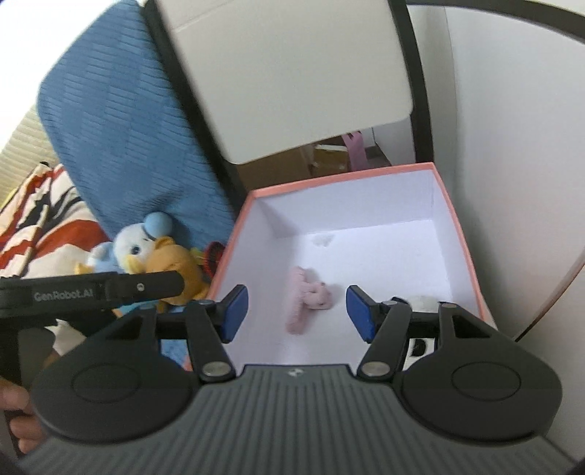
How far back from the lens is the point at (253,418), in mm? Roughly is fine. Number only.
42
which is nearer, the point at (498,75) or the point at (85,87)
point at (498,75)
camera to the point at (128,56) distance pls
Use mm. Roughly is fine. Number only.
288
